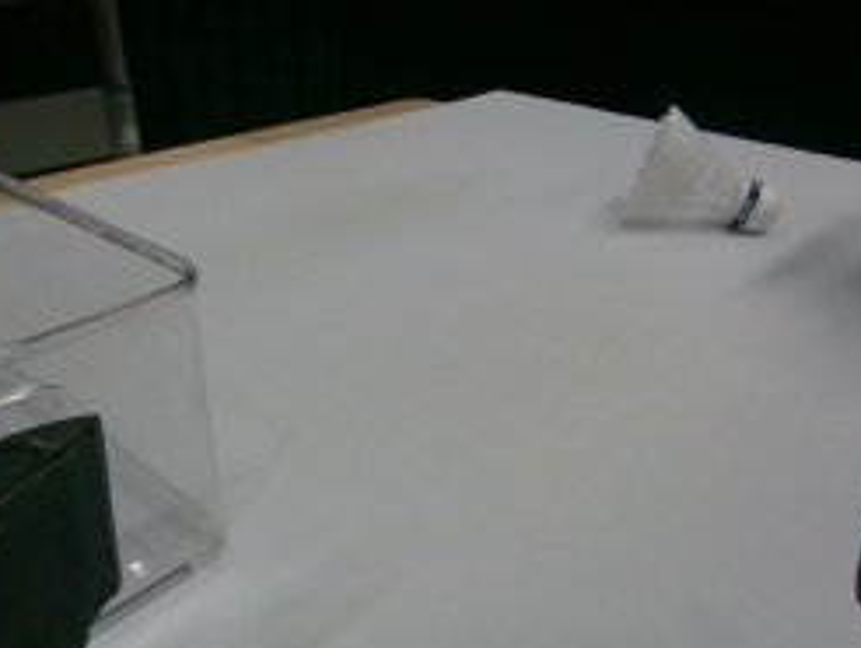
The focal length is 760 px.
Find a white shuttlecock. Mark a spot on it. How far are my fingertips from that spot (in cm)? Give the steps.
Where the fingertips would meet: at (481, 471), depth ≈ 11.4 cm
White shuttlecock: at (691, 187), depth ≈ 41.1 cm
Ahead = object depth − fingertip depth = 41.1 − 11.4 = 29.7 cm
Right of the fingertips ≈ 13.9 cm
Down from the fingertips ≈ -13.4 cm
Distance = √(ahead² + right² + down²) = √(29.7² + 13.9² + (-13.4)²) = 35.4 cm
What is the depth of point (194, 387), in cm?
17.0
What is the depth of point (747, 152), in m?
0.55
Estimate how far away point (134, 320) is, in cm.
15.1
